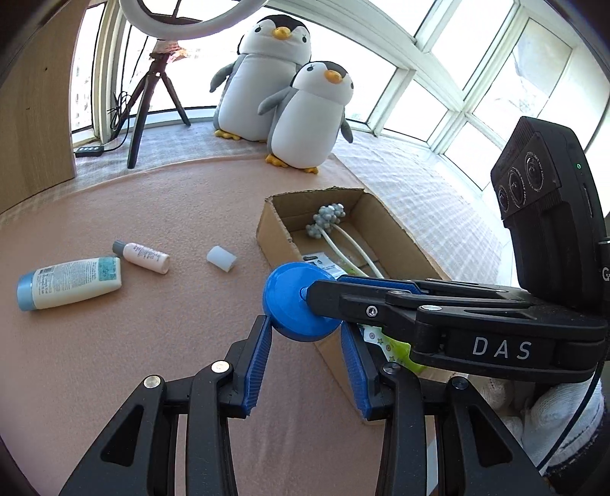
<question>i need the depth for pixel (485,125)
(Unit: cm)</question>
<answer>95.3 cm.</answer>
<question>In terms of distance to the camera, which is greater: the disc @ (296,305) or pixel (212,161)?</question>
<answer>Pixel (212,161).</answer>
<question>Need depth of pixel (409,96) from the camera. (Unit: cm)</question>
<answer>81.1 cm.</answer>
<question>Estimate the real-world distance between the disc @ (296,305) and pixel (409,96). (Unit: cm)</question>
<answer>114.0 cm.</answer>
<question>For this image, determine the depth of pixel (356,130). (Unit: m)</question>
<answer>0.776 m.</answer>
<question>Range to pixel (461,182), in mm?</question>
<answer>1085 mm.</answer>
